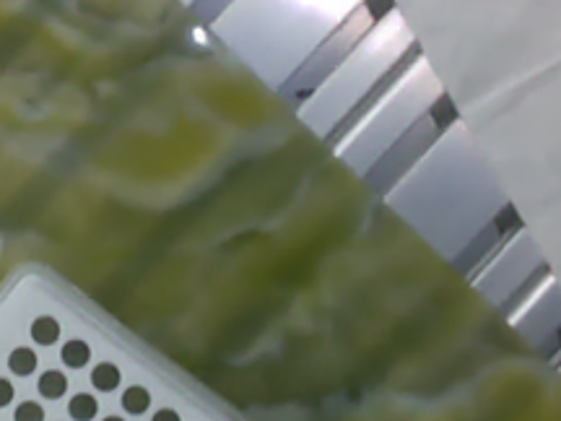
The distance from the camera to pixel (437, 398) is 391 millimeters.
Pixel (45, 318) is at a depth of 313 millimeters.
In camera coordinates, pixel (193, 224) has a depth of 376 millimeters.
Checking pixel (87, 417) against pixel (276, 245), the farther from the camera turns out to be pixel (276, 245).
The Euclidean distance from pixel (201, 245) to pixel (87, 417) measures 81 millimeters.
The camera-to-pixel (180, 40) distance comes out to 375 millimeters.
